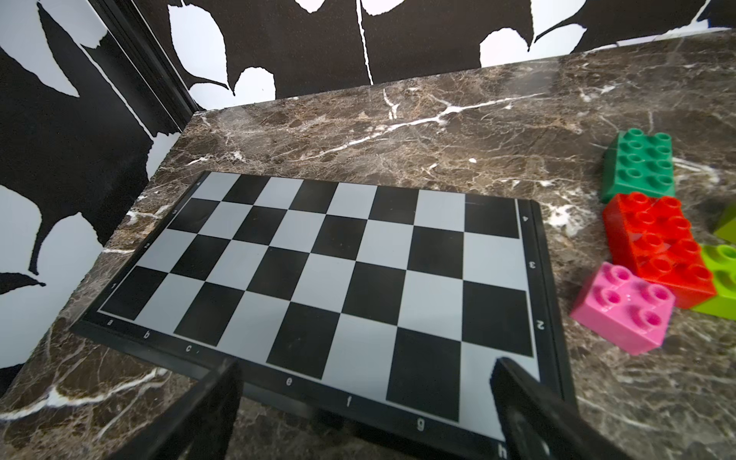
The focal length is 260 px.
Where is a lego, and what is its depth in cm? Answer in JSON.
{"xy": [622, 307], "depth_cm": 13.4}
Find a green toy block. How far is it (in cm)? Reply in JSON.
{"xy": [637, 161], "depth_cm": 18.9}
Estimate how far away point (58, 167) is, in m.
0.249
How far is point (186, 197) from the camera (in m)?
0.220
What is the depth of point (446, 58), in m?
0.374
